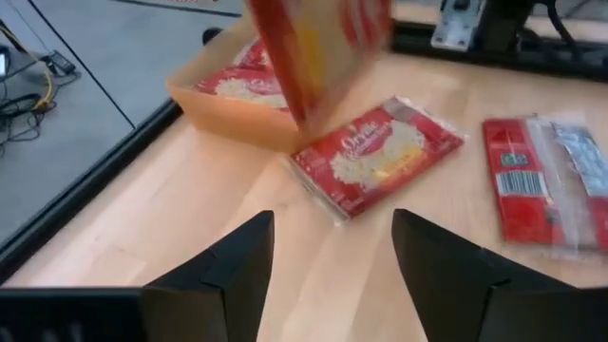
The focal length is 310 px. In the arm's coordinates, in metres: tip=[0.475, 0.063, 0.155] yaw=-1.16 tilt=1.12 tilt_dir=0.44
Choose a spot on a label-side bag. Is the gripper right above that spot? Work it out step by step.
Label-side bag: pixel (366, 160)
Spot straight below the gripper: below the picture
Error right in the picture ≈ 0.042 m
Error up in the picture ≈ 0.169 m
Picture right, in the arm's axes = (cos(yaw), sin(yaw)) = (cos(-1.16), sin(-1.16)) = (0.399, -0.917)
Picture up, in the arm's axes = (-sin(yaw), cos(yaw)) = (0.917, 0.399)
Move = error right × picture right + error up × picture up = 0.042 × (0.399, -0.917) + 0.169 × (0.917, 0.399) = (0.172, 0.029) m
Target = tip + move = (0.475, 0.063) + (0.172, 0.029) = (0.647, 0.092) m
Distance to move = √(0.172² + 0.029²) = 0.174 m
Lined up (within 0.02 m)? 0.174 ≥ 0.02, so no
